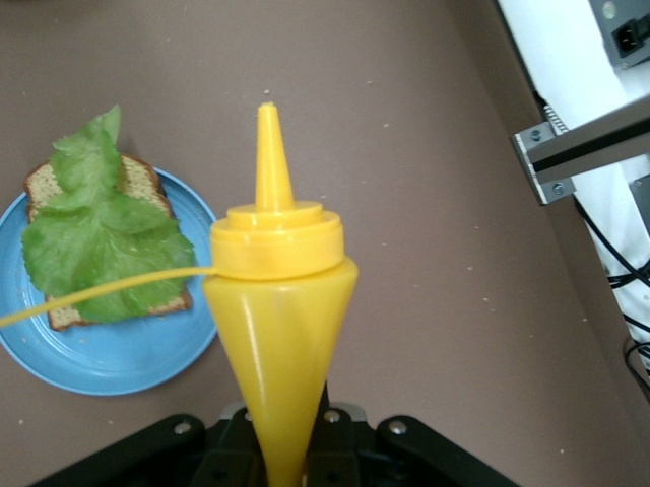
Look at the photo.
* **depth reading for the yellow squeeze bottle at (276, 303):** 99 millimetres
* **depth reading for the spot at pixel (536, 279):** 407 millimetres
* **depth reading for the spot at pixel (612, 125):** 296 millimetres
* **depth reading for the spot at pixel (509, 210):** 408 millimetres
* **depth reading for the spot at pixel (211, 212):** 342 millimetres
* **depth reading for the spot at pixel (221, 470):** 88 millimetres
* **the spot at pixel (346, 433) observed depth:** 110 millimetres
